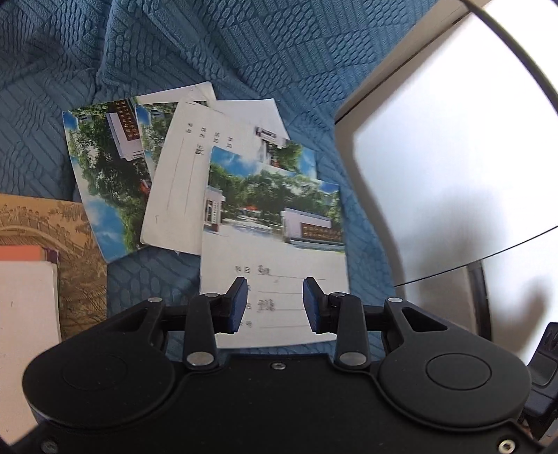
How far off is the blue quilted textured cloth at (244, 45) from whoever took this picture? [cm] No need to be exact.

Approximately 26cm.

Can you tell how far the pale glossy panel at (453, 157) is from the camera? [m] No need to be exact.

Approximately 0.33m.

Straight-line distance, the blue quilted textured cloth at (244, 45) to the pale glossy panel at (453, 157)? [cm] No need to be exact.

Approximately 34cm.

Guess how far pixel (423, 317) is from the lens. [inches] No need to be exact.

Approximately 3in.

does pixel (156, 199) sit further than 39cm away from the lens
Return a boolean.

False

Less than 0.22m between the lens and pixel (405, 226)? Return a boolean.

False

